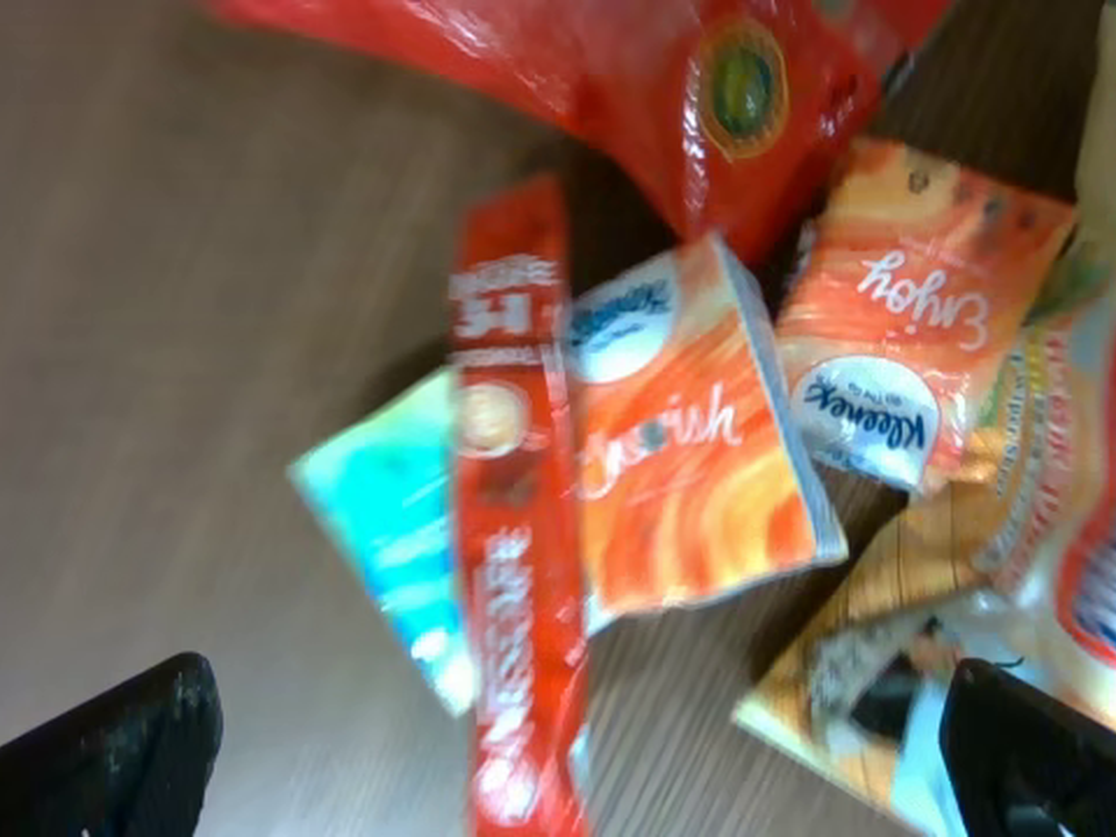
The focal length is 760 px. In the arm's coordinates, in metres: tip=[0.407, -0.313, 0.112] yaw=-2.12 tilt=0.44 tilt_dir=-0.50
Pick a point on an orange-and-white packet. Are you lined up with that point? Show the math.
Orange-and-white packet: pixel (938, 240)
Going straight down, the gripper lands at: (589, 578)
Error right in the picture ≈ 0.073 m
Error up in the picture ≈ 0.074 m
Picture right, in the arm's axes = (cos(yaw), sin(yaw)) = (cos(-2.12), sin(-2.12)) = (-0.522, -0.853)
Picture up, in the arm's axes = (-sin(yaw), cos(yaw)) = (0.853, -0.522)
Move = error right * picture right + error up * picture up = 0.073 * (-0.522, -0.853) + 0.074 * (0.853, -0.522) = (0.025, -0.101) m
Goal = tip + move = (0.407, -0.313) + (0.025, -0.101) = (0.432, -0.414) m
Distance to move = sqrt(0.025^2 + (-0.101)^2) = 0.104 m
Lined up (within 0.02 m)? 0.104 >= 0.02, so no
